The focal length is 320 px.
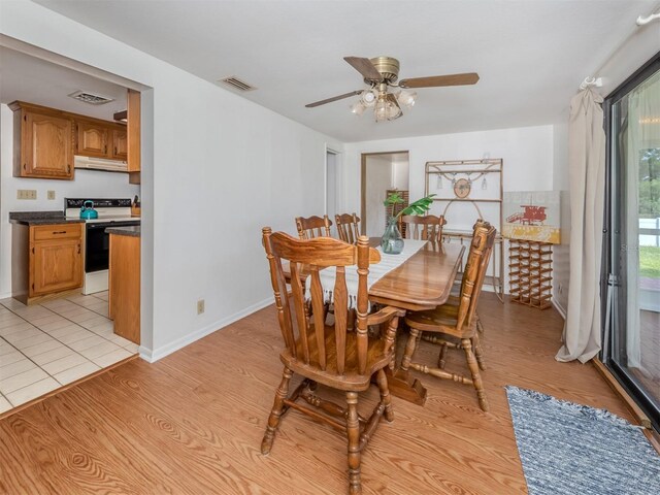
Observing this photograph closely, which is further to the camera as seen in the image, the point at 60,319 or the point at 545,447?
the point at 60,319

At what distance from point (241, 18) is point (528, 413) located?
2.73 metres

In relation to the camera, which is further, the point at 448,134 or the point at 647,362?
the point at 448,134

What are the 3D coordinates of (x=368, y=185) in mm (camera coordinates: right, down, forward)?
(731, -1179, 6023)

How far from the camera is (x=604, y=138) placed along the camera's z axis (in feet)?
7.18

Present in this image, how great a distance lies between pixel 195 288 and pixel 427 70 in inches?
99.5

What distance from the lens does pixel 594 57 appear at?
216cm

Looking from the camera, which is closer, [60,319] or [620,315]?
[620,315]

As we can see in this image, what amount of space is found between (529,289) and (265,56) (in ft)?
11.9

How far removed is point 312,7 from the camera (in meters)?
1.66

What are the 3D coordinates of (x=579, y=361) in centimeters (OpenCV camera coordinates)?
(184, 84, 236)

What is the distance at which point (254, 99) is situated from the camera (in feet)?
10.2

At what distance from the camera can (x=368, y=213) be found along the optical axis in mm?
6094

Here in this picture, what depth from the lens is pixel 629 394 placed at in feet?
6.24

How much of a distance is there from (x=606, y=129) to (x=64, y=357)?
4330mm

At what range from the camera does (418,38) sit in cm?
195

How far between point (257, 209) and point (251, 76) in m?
1.27

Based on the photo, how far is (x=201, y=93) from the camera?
263 cm

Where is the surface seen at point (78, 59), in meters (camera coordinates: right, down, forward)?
(-1.46, -1.09, 1.85)

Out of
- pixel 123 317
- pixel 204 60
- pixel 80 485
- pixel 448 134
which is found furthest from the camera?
pixel 448 134

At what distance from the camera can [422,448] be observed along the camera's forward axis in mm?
1561

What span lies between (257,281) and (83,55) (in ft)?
7.51

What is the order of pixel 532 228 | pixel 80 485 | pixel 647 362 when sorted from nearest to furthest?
pixel 80 485
pixel 647 362
pixel 532 228
